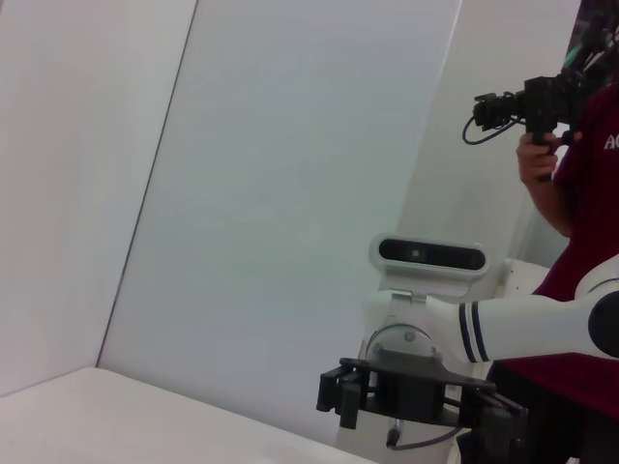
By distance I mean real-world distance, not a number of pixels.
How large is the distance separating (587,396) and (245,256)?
23.64 inches

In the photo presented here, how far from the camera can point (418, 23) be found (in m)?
0.914

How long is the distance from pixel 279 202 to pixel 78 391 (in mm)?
393

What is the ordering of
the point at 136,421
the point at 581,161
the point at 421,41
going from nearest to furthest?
the point at 136,421 → the point at 421,41 → the point at 581,161

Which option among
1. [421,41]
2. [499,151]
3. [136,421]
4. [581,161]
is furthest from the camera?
[499,151]

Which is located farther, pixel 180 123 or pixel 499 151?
pixel 499 151

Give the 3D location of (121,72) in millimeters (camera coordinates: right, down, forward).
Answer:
(-245, -220, 802)

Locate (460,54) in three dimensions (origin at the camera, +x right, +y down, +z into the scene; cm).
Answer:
(53.6, -61.3, 201.7)

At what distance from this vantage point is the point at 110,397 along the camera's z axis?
2.714ft

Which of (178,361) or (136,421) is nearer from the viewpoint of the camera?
(136,421)

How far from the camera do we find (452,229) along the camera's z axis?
2022 mm

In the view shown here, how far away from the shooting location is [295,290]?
905mm

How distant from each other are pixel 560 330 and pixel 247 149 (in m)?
0.549

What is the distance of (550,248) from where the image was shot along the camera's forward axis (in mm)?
2009

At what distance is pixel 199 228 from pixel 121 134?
0.188m

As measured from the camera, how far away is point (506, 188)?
2.009 metres

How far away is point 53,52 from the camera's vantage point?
0.656 meters

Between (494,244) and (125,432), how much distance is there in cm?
156.3

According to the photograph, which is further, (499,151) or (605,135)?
(499,151)

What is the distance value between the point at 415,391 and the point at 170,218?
1.926 feet

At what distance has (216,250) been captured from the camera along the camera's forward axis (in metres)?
0.931

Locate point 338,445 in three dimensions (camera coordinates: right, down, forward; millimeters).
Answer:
(52, 315, 883)

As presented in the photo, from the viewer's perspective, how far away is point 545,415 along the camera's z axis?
3.439ft
